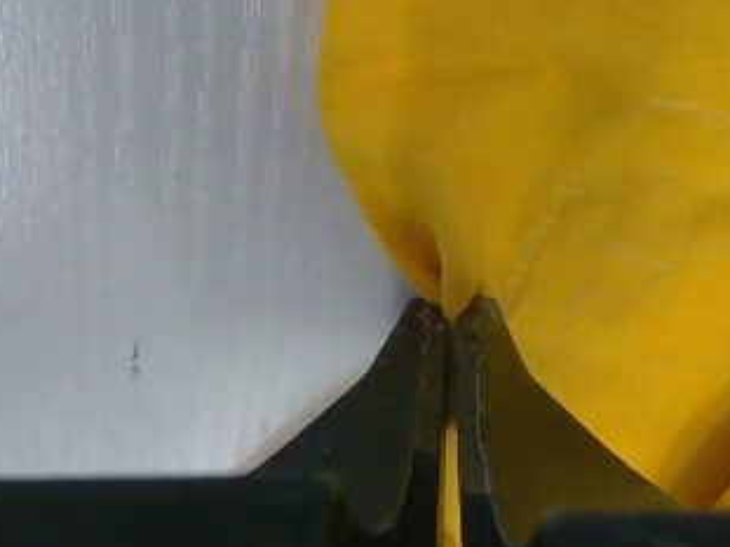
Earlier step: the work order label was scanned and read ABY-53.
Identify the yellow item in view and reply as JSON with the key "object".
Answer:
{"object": "cloth"}
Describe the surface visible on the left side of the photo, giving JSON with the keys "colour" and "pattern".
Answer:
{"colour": "light grey", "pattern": "faint streaks like wood grain"}
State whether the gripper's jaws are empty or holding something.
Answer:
Holding something
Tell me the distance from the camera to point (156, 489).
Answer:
About 36 millimeters
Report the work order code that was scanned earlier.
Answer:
ABY-53
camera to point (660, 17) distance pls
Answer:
About 122 millimeters
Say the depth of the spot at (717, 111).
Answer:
About 129 millimeters
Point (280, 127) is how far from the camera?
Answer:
About 129 millimeters
